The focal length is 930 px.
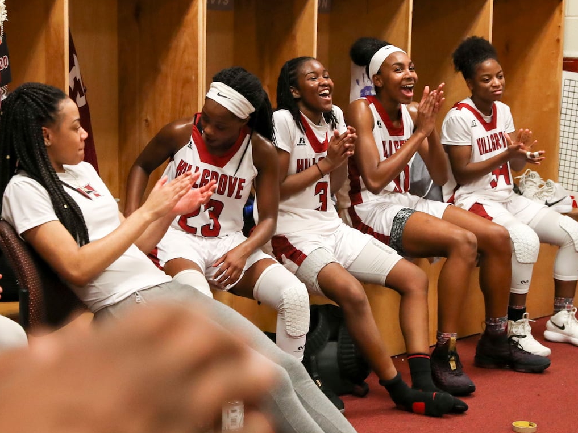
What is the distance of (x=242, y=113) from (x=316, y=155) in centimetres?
48

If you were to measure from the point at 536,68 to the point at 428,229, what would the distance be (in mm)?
1893

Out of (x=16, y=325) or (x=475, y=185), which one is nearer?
(x=16, y=325)

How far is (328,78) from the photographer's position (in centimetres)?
341

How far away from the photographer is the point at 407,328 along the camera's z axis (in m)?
3.26

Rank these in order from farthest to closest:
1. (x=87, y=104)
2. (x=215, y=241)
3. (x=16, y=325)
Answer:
(x=87, y=104), (x=215, y=241), (x=16, y=325)

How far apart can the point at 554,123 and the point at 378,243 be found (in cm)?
199

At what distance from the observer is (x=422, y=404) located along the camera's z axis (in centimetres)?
306

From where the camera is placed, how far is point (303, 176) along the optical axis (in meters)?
3.26

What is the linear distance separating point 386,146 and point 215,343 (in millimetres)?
3241

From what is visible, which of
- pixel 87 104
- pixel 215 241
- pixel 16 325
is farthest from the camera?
pixel 87 104

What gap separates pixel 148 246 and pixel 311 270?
0.71m

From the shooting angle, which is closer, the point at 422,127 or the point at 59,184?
the point at 59,184

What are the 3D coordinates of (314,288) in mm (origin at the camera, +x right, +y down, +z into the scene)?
(86, 245, 3162)

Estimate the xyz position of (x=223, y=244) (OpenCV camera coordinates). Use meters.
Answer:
(-0.21, 0.09, 3.01)

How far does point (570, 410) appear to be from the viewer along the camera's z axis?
10.4 feet

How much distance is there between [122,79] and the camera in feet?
12.5

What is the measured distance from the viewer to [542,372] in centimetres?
361

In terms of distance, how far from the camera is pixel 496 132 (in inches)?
159

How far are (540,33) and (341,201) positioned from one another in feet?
6.41

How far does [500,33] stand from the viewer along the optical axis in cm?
515

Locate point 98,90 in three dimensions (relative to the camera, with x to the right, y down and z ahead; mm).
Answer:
(-783, -518, 3782)

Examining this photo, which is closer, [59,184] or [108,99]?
[59,184]
